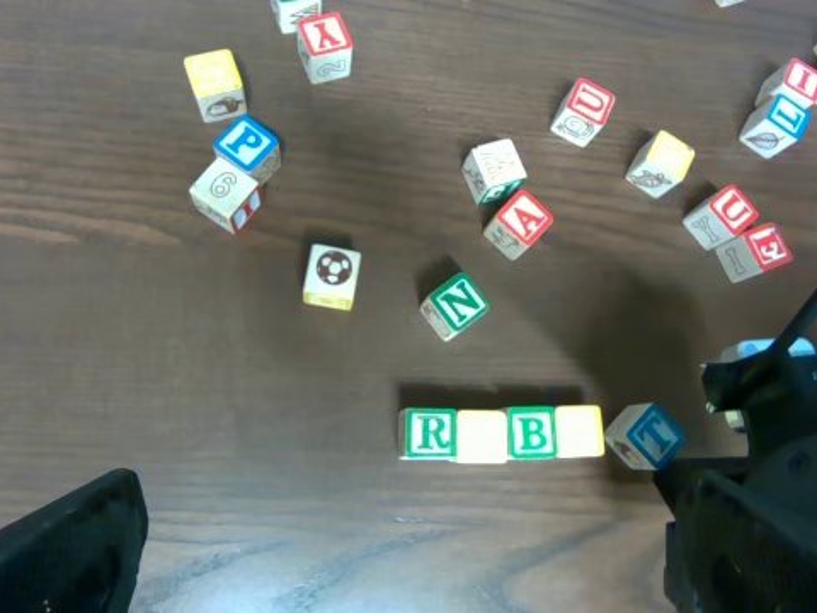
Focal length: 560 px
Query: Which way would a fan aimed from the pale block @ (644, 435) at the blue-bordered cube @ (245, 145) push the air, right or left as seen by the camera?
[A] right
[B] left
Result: [B] left
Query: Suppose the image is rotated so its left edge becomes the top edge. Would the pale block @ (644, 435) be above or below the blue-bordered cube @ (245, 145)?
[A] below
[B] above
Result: [A] below
